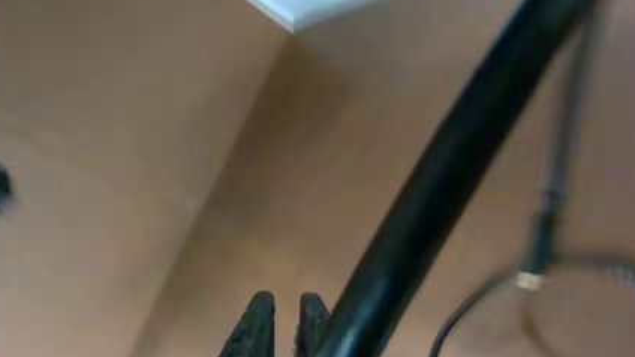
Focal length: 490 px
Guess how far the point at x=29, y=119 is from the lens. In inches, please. 29.7 inches
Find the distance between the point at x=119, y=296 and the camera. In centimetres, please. 85.1 centimetres
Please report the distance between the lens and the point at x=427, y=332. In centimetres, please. 39.7 centimetres
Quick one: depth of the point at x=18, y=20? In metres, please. 0.734 metres
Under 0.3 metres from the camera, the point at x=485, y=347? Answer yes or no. no
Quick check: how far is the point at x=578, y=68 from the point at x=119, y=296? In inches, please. 30.7 inches
